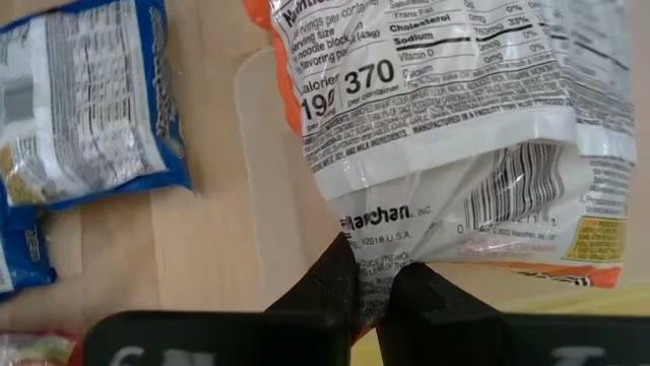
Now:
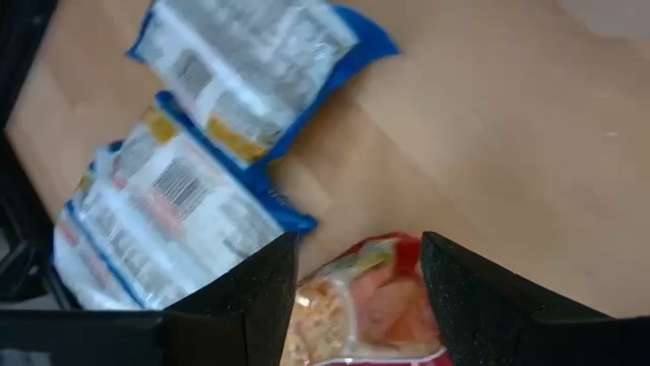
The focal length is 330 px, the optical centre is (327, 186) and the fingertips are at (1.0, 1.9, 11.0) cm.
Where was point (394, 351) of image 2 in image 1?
out of view
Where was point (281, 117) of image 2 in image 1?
[73, 186]
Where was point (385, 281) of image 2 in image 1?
out of view
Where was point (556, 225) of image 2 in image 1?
out of view
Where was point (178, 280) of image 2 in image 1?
out of view
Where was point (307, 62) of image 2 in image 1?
[117, 161]
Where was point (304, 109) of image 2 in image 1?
[99, 190]
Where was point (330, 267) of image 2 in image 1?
[6, 338]
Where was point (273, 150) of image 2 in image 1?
[52, 205]
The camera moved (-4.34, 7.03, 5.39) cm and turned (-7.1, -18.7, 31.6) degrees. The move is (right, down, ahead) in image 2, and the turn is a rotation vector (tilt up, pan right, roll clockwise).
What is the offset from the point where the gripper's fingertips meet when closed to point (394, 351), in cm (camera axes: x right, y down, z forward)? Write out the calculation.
Match in image 1: out of view, so can't triangulate
Depth ≈ 14.1 cm
Right of the camera = (x - centre x) * depth / focal length = (394 - 327) * 14.1 / 330 = 2.9 cm
Down from the camera = (y - centre y) * depth / focal length = (351 - 186) * 14.1 / 330 = 7.0 cm
Offset = (right, down, depth) - fingertips = (2.9, 7.0, 14.1) - (1.0, 1.9, 11.0) = (1.9, 5.1, 3.1) cm
Between the fingers? no
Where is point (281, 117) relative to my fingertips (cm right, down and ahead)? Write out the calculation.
Match in image 1: (73, 186)
Lens distortion: small
With the camera's turn undone = (73, 186) rotated by (7.1, 18.7, -31.6) degrees = (232, 235)
Shift in y = 235 - 117 = 118 px
Pixels from centre = 235 - 186 = 49 px
Depth = (focal length * move down - pixels from centre * move ahead) / shift = (330 * 7.03 - 49 * 5.39) / 118 = (2319.9 - 264.11) / 118 = 2055.79 / 118 = 17.4 cm
Right of the camera = (x - centre x) * depth / focal length = (281 - 327) * 17.4 / 330 = -2.4 cm
Down from the camera = (y - centre y) * depth / focal length = (117 - 186) * 17.4 / 330 = -3.6 cm
Offset = (right, down, depth) - fingertips = (-2.4, -3.6, 17.4) - (1.0, 1.9, 11.0) = (-3.4, -5.5, 6.4) cm
Between the fingers? no
